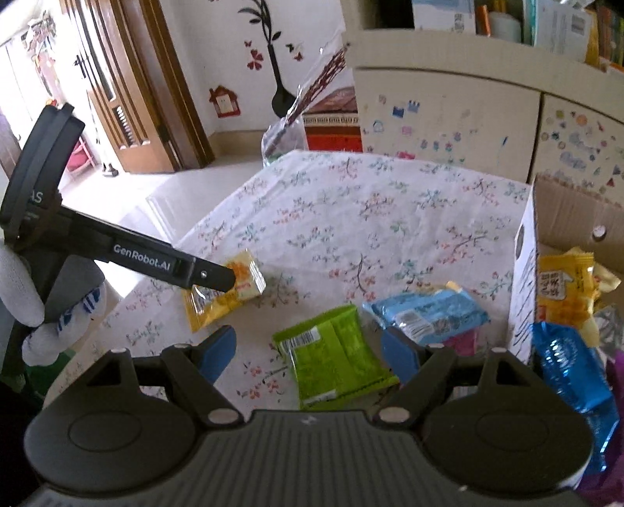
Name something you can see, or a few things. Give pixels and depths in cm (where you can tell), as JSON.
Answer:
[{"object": "light blue packet", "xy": [425, 312], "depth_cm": 19.2}, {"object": "green packet", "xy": [335, 359], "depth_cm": 19.7}, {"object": "yellow packet", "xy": [565, 288]}, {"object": "cardboard box", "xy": [522, 296], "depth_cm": 17.3}]

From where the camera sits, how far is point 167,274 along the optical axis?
0.148 meters

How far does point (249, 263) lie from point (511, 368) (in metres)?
0.257

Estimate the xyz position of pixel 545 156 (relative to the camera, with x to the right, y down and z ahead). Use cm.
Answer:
(31.7, -14.2, 27.3)

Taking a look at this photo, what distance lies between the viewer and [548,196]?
20.2 cm

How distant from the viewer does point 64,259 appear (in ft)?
0.442

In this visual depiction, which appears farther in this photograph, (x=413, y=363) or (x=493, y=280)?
(x=493, y=280)

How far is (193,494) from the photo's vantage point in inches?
1.29

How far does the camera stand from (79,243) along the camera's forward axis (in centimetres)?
12.6

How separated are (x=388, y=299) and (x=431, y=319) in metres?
0.049

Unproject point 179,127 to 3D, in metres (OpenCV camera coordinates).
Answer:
(-0.603, -0.630, 1.155)

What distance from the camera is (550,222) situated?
8.43 inches

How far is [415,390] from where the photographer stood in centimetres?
6.4

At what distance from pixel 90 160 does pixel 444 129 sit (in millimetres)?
3207

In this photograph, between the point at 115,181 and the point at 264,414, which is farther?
the point at 115,181

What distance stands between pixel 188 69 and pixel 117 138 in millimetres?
764

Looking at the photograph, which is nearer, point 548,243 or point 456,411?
point 456,411

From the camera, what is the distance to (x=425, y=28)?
262mm
